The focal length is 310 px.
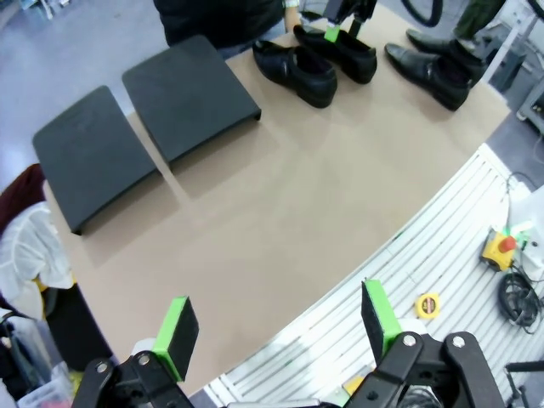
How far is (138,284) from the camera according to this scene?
0.533m

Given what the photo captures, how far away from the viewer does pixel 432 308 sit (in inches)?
24.75

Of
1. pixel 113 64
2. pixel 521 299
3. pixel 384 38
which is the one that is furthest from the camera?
pixel 113 64

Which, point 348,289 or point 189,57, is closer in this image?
point 189,57

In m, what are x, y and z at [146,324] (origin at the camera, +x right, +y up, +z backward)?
(-0.230, -0.209, -0.505)

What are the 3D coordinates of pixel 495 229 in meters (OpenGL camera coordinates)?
(0.613, -0.057, -0.698)

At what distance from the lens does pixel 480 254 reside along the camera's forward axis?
2.275ft

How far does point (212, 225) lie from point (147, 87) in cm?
31.9

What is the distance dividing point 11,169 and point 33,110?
0.544 m

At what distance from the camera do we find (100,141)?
0.539 m

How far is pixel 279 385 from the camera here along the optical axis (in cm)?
59.2

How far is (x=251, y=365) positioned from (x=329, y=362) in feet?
0.557

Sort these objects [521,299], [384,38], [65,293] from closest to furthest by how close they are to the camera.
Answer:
[521,299] < [384,38] < [65,293]

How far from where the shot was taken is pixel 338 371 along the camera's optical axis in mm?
601

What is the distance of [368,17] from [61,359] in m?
1.838

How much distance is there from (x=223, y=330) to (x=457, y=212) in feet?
2.173

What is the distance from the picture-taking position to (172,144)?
564 millimetres

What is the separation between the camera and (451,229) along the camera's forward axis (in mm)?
720

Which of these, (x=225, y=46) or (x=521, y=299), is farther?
(x=225, y=46)

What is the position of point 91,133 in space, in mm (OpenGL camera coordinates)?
(-367, 154, -538)

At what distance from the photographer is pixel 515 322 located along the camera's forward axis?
1.931 feet

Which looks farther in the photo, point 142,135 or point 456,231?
point 456,231

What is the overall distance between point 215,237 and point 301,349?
0.308 m
